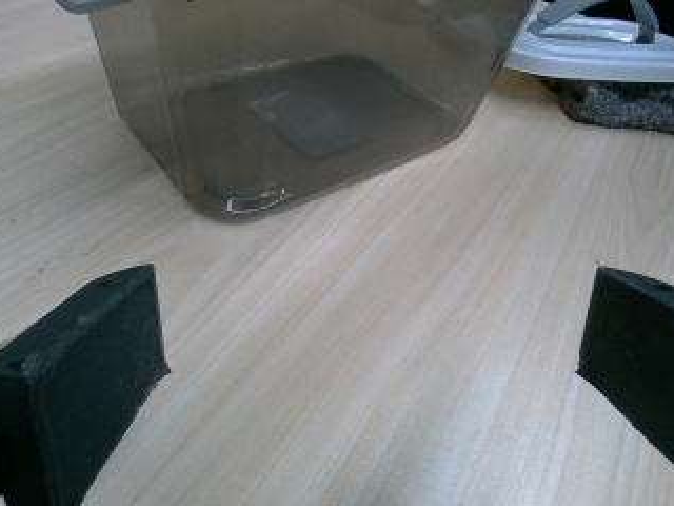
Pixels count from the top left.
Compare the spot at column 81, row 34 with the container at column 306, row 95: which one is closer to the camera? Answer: The container at column 306, row 95
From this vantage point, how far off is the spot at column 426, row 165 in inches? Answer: 10.9 inches
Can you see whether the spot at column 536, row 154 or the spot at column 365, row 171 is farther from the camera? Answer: The spot at column 536, row 154
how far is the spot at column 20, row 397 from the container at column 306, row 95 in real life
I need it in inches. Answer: 6.2 inches
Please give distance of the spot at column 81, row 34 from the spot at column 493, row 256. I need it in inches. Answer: 12.4 inches
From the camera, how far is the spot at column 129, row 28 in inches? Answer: 7.0 inches
